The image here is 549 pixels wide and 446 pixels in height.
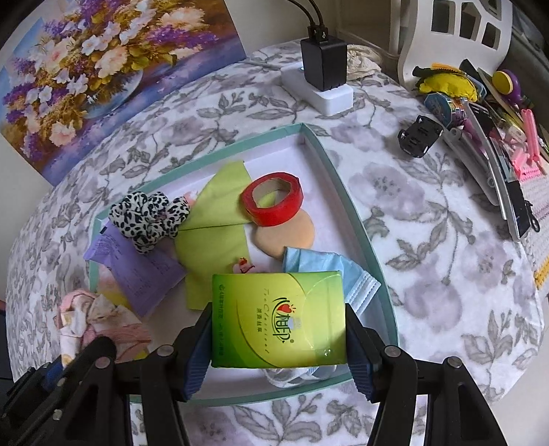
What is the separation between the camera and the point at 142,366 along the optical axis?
60 millimetres

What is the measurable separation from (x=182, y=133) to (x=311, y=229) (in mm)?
249

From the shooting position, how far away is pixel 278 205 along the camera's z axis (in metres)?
0.18

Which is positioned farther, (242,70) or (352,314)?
(242,70)

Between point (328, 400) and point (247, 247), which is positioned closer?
point (328, 400)

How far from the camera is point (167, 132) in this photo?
314mm

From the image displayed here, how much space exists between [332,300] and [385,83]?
1.159 feet

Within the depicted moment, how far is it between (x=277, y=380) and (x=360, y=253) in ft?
0.38

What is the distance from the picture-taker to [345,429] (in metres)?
0.12

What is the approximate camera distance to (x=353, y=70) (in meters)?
0.27

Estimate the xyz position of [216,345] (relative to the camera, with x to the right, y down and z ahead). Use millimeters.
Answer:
(-26, 54, 87)

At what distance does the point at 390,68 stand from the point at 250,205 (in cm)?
36.2

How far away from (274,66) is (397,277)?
0.38 metres

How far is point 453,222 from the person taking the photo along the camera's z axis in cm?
17.6

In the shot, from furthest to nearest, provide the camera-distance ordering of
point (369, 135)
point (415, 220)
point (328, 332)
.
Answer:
point (369, 135)
point (415, 220)
point (328, 332)

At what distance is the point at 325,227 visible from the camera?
197mm

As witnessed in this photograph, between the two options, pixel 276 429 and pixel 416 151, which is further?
pixel 416 151

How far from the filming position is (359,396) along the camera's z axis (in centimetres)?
13.2

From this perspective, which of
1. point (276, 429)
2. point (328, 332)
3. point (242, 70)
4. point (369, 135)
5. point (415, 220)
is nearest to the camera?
point (328, 332)

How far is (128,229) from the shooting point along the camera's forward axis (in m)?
0.15

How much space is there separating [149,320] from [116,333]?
0.10 meters

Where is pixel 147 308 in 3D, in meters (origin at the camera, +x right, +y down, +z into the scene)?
(-0.111, 0.071, 0.164)

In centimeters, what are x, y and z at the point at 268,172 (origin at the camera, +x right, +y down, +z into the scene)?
(-0.6, -5.3, 23.5)
